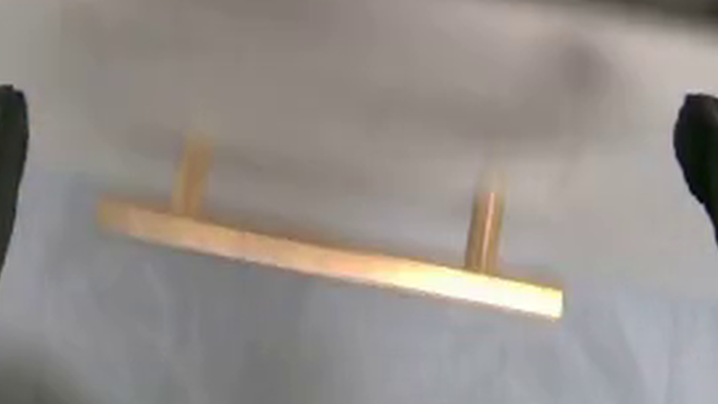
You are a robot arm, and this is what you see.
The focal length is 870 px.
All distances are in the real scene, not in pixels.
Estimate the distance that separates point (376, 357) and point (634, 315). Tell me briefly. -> It comes to 7.9 inches.
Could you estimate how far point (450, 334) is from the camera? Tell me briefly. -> I'd estimate 26.6 inches.
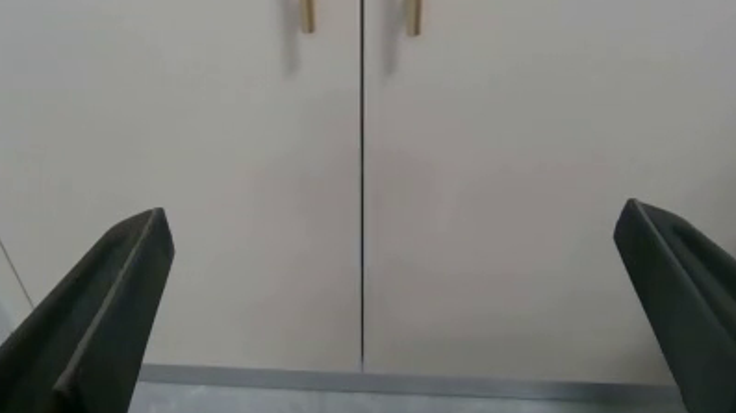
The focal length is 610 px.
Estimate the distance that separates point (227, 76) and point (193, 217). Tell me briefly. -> It comes to 6.1 inches.
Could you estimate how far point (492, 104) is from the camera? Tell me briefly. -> I'd estimate 20.0 inches.
